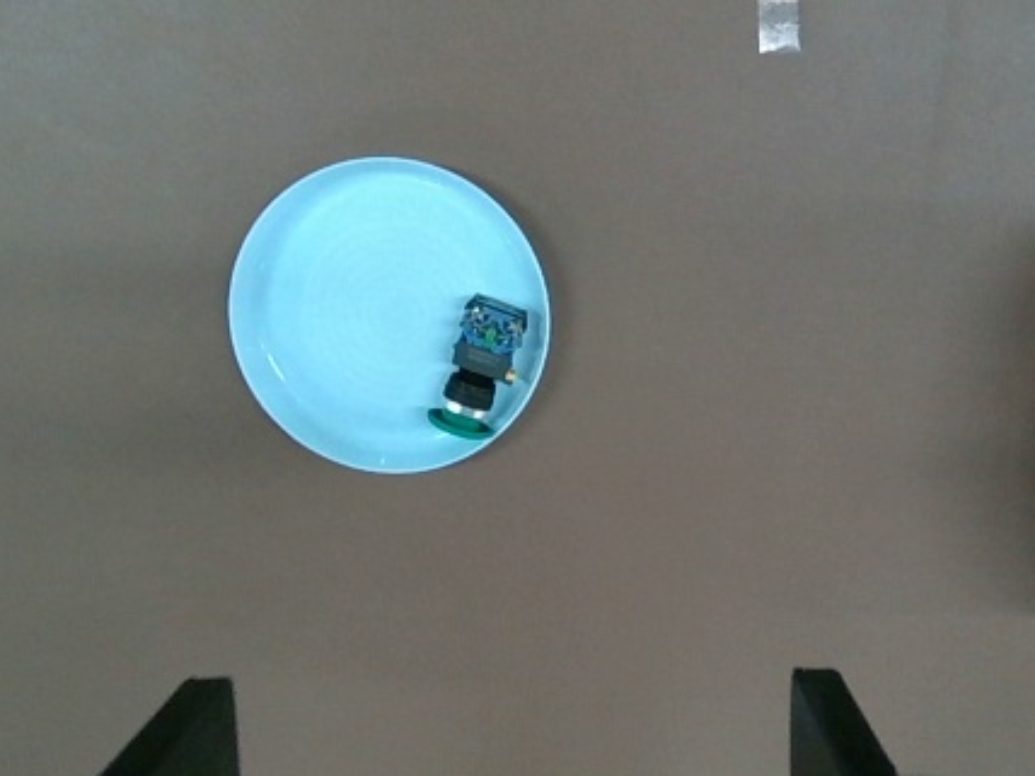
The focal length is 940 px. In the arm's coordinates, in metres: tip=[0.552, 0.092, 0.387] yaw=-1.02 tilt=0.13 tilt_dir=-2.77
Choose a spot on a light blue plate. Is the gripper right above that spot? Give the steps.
Light blue plate: pixel (363, 262)
Where the gripper would land: (576, 296)
Error right in the image ≈ -0.124 m
Error up in the image ≈ 0.022 m
Image right, in the arm's axes = (cos(yaw), sin(yaw)) = (cos(-1.02), sin(-1.02)) = (0.523, -0.852)
Image up, in the arm's axes = (-sin(yaw), cos(yaw)) = (0.852, 0.523)
Move = error right × image right + error up × image up = -0.124 × (0.523, -0.852) + 0.022 × (0.852, 0.523) = (-0.046, 0.117) m
Target = tip + move = (0.552, 0.092) + (-0.046, 0.117) = (0.506, 0.209) m
Distance to move = √((-0.046)² + 0.117²) = 0.126 m
Lined up (within 0.02 m)? 0.126 ≥ 0.02, so no
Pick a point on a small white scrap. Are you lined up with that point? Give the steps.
Small white scrap: pixel (777, 10)
Where the gripper would land: (576, 296)
Error right in the image ≈ 0.113 m
Error up in the image ≈ 0.158 m
Image right, in the arm's axes = (cos(yaw), sin(yaw)) = (cos(-1.02), sin(-1.02)) = (0.523, -0.852)
Image up, in the arm's axes = (-sin(yaw), cos(yaw)) = (0.852, 0.523)
Move = error right × image right + error up × image up = 0.113 × (0.523, -0.852) + 0.158 × (0.852, 0.523) = (0.194, -0.014) m
Target = tip + move = (0.552, 0.092) + (0.194, -0.014) = (0.746, 0.078) m
Distance to move = √(0.194² + (-0.014)²) = 0.195 m
Lined up (within 0.02 m)? 0.195 ≥ 0.02, so no
